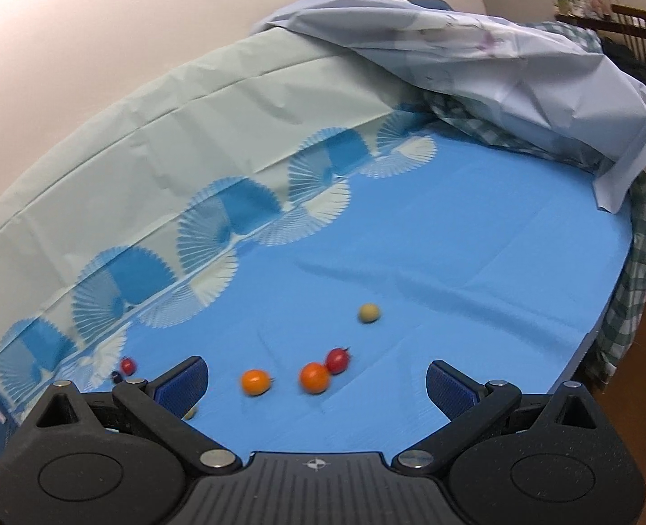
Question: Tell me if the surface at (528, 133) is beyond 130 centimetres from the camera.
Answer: no

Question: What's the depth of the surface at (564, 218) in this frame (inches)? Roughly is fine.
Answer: 19 inches

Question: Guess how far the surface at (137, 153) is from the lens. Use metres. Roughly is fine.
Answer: 0.62 metres

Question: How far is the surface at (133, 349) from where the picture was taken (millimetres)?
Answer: 590 millimetres

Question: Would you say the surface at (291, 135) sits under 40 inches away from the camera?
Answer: yes

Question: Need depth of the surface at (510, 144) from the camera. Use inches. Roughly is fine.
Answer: 27 inches

